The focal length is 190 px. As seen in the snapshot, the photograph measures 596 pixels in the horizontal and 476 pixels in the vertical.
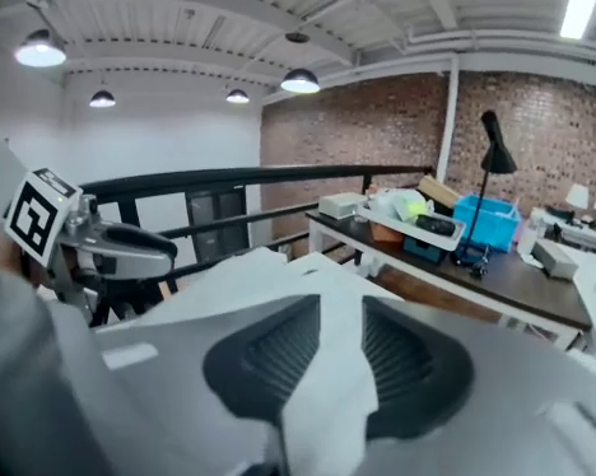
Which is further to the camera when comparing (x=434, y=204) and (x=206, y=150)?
(x=206, y=150)

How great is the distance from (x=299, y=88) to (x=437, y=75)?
6.431 ft

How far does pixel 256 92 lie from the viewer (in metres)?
4.954

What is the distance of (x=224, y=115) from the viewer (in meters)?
4.846

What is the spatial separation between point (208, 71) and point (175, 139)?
196.4cm

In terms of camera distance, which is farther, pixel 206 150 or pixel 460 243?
pixel 206 150

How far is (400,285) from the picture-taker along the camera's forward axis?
1.549 meters

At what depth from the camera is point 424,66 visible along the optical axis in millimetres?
1595

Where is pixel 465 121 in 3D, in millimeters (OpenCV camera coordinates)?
(2053, -1414, 1515)

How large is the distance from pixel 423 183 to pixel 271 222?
214.30 inches

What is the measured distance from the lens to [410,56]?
65.36 inches

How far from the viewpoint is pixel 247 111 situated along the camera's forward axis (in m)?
5.159

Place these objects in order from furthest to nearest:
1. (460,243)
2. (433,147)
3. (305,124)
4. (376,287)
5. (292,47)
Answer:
(305,124)
(292,47)
(433,147)
(460,243)
(376,287)

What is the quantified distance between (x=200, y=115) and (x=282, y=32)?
3.755 meters

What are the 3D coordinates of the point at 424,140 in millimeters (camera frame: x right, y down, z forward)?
(1739, -1336, 2049)

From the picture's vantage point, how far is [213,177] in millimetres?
730

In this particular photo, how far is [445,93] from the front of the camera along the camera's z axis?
1.576 meters

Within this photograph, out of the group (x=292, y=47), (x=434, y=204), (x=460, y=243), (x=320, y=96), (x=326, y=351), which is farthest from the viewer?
(x=320, y=96)

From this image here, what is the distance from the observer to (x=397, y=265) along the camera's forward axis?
2.052 ft

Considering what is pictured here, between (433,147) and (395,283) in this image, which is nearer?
(395,283)

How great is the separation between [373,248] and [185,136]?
5.786 metres

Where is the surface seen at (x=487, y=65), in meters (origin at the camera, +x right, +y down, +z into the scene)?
(2.173, -2.010, 0.974)

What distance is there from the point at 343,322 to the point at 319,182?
3.951 metres
